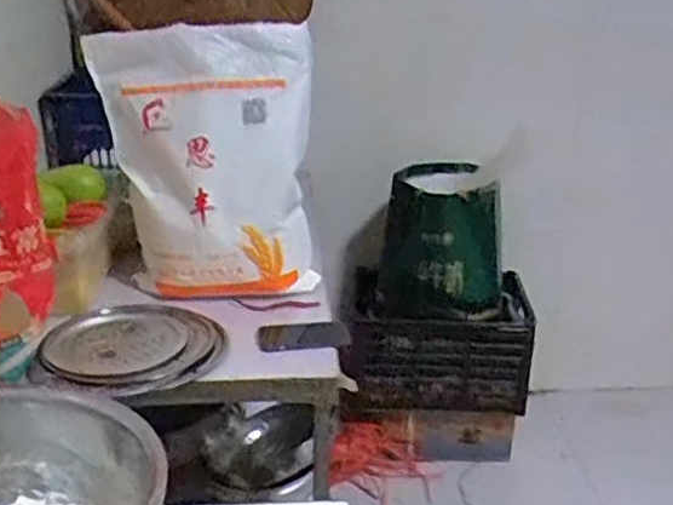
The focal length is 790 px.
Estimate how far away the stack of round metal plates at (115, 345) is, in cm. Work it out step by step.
Edges: (34, 358), (227, 343)
Physical span ≈ 31.6 cm
Apparent span = √((227 − 34)² + (358 − 343)²) = 194 px
Distance from the camera = focal length × physical span ÷ apparent span = 790 × 31.6 ÷ 194 = 128.7 cm
